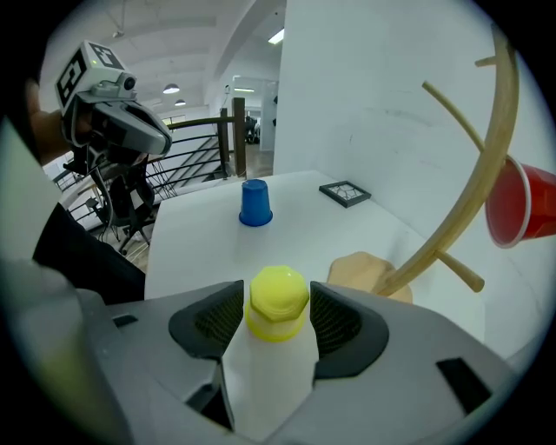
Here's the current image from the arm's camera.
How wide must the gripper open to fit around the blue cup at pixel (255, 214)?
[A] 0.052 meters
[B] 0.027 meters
[A] 0.052 meters
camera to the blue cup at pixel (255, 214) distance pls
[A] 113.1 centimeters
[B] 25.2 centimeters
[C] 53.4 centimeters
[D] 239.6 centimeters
[B] 25.2 centimeters
